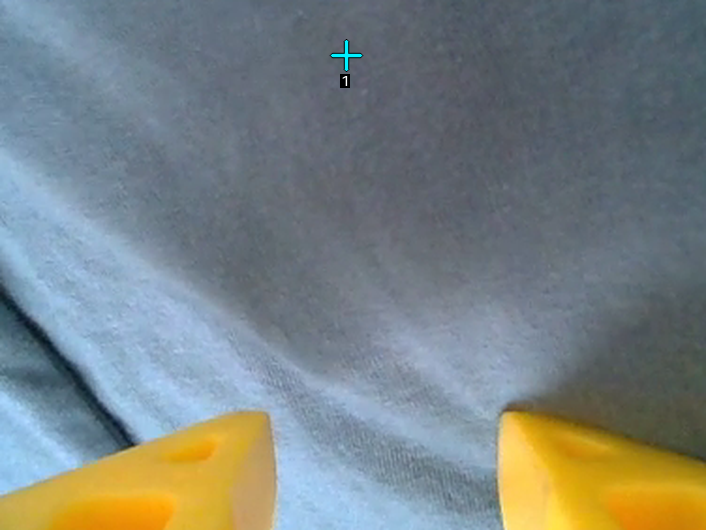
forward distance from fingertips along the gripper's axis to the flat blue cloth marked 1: 0.3 inches
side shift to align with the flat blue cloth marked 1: Left 0.2 inches
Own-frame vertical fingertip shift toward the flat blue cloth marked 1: Up
